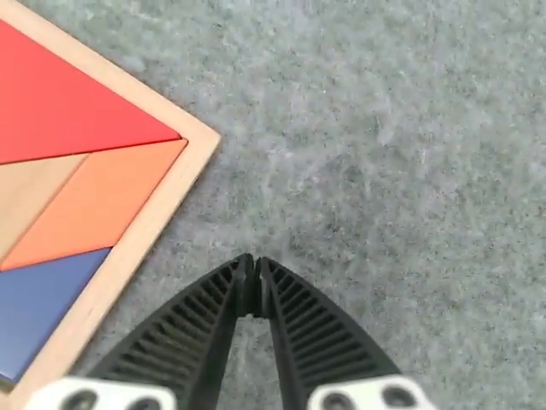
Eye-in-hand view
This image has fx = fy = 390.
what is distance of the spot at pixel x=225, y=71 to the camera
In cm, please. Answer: roughly 17.1 centimeters
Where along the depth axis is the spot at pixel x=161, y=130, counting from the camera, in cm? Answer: roughly 14.9 centimeters
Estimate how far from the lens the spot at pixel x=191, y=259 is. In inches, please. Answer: roughly 5.9 inches
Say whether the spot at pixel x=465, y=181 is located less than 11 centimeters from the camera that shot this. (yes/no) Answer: no
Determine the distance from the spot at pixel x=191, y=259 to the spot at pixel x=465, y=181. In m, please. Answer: roughly 0.140 meters
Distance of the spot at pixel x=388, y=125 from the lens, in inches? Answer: roughly 7.4 inches
